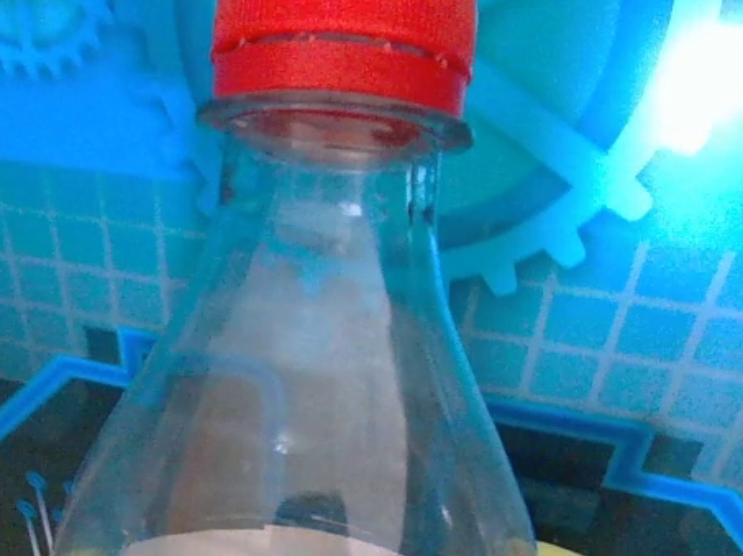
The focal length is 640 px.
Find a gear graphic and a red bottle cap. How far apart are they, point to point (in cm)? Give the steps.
Gear graphic: at (31, 4), depth ≈ 34.0 cm
Red bottle cap: at (378, 20), depth ≈ 7.1 cm
Gap across the image ≈ 20.9 cm
Depth gap = 34.0 - 7.1 = 26.9 cm
Distance = sqrt(gap across the image^2 + depth gap^2) = sqrt(20.9^2 + 26.9^2) = 34.1 cm
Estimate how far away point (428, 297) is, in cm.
8.1
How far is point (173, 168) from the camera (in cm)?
36.5
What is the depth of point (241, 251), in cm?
7.8
